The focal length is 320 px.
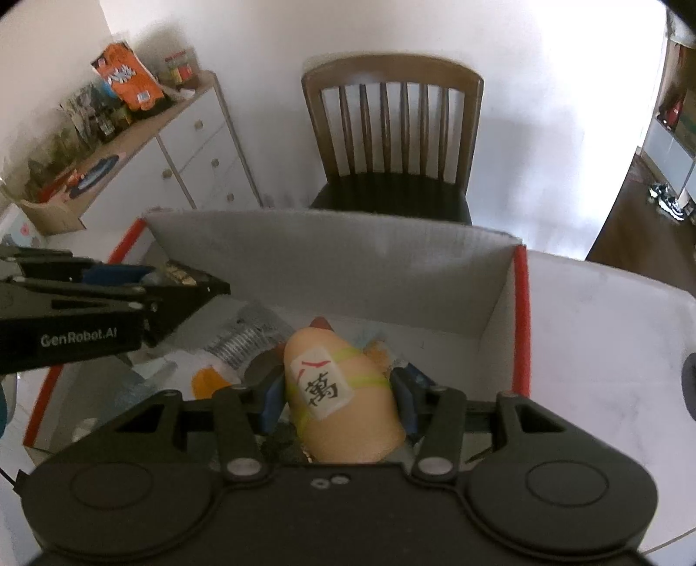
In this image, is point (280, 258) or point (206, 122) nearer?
point (280, 258)

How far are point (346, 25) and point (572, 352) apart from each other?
2.503 feet

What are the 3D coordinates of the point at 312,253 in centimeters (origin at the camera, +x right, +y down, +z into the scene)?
(-1.7, -2.9, 19.9)

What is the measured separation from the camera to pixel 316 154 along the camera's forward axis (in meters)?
0.897

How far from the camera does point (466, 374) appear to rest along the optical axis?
0.692 feet

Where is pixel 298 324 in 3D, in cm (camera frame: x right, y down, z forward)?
(-3.2, 1.9, 25.2)

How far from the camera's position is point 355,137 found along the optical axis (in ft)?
2.562

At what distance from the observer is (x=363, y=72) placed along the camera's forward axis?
0.622 metres

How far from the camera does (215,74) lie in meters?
0.690

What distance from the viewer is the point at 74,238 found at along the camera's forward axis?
1.356ft

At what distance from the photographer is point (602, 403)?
0.587ft

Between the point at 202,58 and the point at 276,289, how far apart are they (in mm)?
827

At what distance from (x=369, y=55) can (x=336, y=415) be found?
2.575 feet

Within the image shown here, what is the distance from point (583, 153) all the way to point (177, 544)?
1030 millimetres

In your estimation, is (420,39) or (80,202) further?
(420,39)

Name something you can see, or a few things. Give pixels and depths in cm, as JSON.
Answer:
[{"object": "tan plush toy", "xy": [344, 401], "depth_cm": 10.3}]

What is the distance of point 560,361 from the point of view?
205mm

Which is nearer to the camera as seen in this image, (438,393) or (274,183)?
(438,393)
